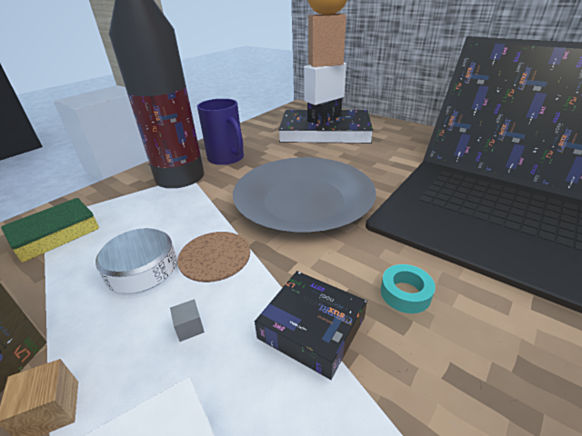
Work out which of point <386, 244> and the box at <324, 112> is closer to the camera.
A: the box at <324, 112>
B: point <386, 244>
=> B
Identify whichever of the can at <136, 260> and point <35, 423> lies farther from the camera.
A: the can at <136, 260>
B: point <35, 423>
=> A
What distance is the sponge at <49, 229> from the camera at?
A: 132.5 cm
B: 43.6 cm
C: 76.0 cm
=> B
